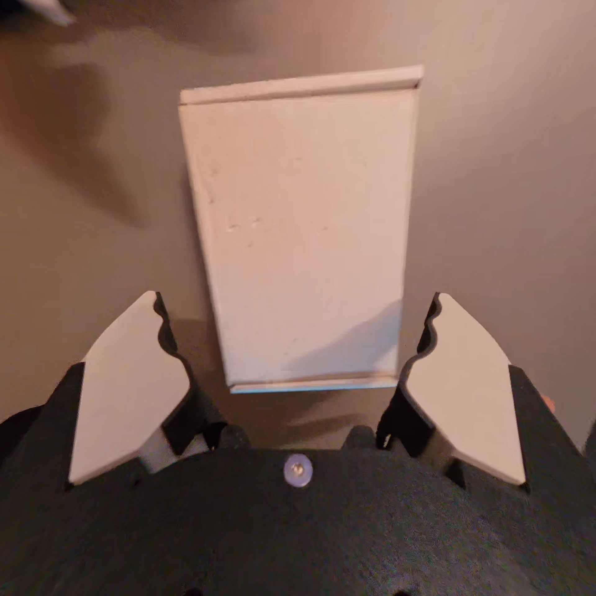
(1) Am I right that the surface at (256, 571) is closer to the camera than the surface at (491, 366), or not?
Solution: Yes.
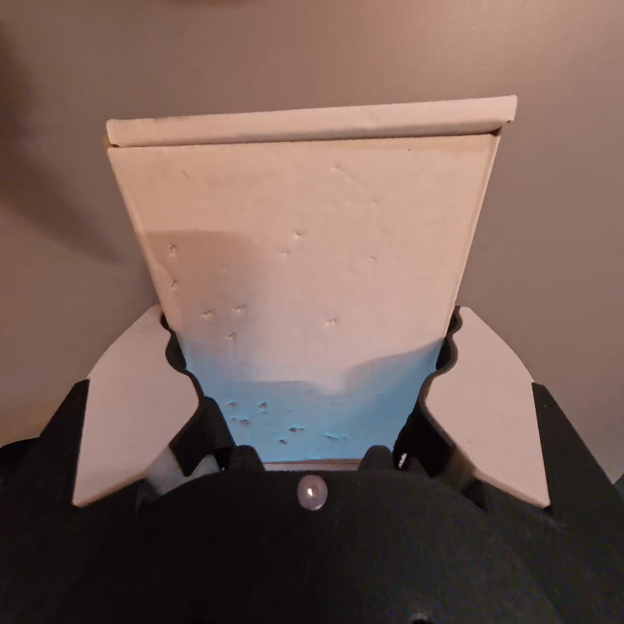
(2) Am I right that the surface at (619, 47) is closer to the camera than the surface at (322, 196), or not?
Solution: No.
